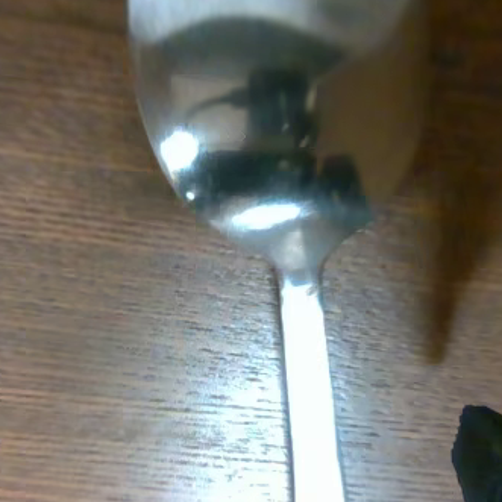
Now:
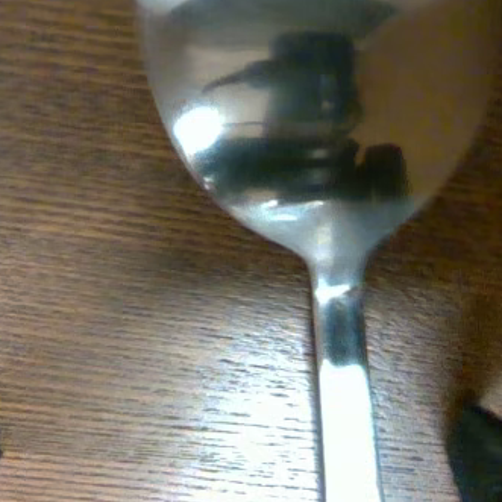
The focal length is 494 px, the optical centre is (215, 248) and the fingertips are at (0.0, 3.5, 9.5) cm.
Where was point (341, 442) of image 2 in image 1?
[306, 420]
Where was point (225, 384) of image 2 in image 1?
[206, 370]
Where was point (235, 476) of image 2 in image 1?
[215, 452]
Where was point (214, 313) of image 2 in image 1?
[196, 308]
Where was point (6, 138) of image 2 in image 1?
[14, 157]
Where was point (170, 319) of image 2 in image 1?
[157, 313]
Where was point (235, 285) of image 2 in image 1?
[214, 284]
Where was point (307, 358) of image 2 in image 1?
[276, 347]
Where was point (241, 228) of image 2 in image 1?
[218, 233]
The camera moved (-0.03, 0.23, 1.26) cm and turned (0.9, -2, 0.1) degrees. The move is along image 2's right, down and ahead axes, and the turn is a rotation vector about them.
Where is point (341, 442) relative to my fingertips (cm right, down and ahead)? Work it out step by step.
In image 1: (306, 420)
Lens distortion: small
Corrected for the turn = (306, 420) rotated by (-0.9, 2, -0.1) degrees = (325, 430)
Disparity in x = 325 − 341 = -16 px
Pixels from centre = 325 − 215 = 110 px
Depth = (focal length × move right − pixels from centre × move ahead) ÷ disparity = (494 × (-0.03) − 110 × 1.26) ÷ (-16) = (-14.82 − 138.6) ÷ (-16) = -153.42 ÷ (-16) = 9.6 cm
Right of the camera = (x − centre x) × depth ÷ focal length = (341 − 215) × 9.6 ÷ 494 = 2.4 cm
Down from the camera = (y − centre y) × depth ÷ focal length = (442 − 248) × 9.6 ÷ 494 = 3.8 cm
From the fingertips = (right, down, depth) − fingertips = (2.4, 3.8, 9.6) − (0.0, 3.5, 9.5) = (2.4, 0.3, 0.1) cm
Between the fingers? maybe
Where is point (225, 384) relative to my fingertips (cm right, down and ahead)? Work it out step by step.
In image 1: (206, 370)
Lens distortion: small
Corrected for the turn = (206, 370) rotated by (-0.9, 2, -0.1) degrees = (223, 378)
Disparity in y = 378 − 384 = -6 px, too small to triangulate
Estimated depth ≈ 9.4 cm
Right of the camera = (x − centre x) × depth ÷ focal length = (225 − 215) × 9.4 ÷ 494 = 0.2 cm
Down from the camera = (y − centre y) × depth ÷ focal length = (384 − 248) × 9.4 ÷ 494 = 2.6 cm
From the fingertips = (right, down, depth) − fingertips = (0.2, 2.6, 9.4) − (0.0, 3.5, 9.5) = (0.2, -0.9, -0.1) cm
Between the fingers? yes
